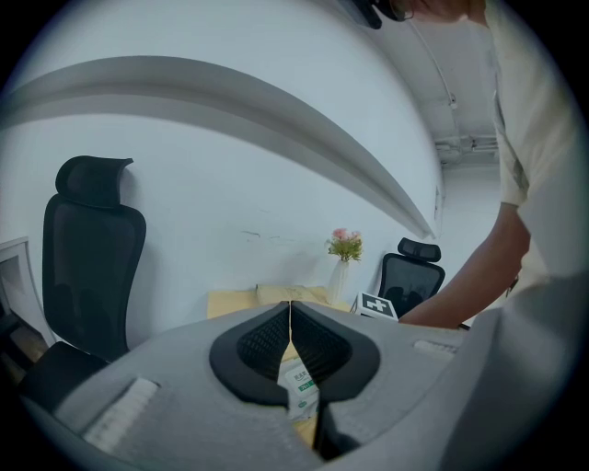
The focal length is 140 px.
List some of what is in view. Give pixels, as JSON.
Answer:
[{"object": "pack", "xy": [300, 389]}]

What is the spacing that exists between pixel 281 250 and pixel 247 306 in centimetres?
27.4

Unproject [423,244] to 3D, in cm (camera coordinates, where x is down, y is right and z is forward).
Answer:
(8.7, 111.3, 93.5)

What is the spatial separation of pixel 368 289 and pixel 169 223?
4.626 feet

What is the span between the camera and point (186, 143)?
1.204ft

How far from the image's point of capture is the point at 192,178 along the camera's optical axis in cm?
40.5

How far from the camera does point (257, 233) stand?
55.5cm

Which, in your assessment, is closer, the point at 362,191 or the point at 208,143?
the point at 208,143

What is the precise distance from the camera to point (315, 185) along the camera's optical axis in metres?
0.652

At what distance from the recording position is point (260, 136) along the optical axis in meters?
0.489

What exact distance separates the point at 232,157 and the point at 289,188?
263mm

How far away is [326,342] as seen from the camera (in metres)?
0.063

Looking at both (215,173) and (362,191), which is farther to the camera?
(362,191)

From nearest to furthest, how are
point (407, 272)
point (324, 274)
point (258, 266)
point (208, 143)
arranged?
point (208, 143) → point (258, 266) → point (324, 274) → point (407, 272)

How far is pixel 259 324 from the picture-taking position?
66 millimetres

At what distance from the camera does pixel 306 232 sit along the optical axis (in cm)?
67.2

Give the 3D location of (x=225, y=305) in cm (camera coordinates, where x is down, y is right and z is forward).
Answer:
(25.5, -24.5, 43.1)

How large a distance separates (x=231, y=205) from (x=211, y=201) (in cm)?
7.6
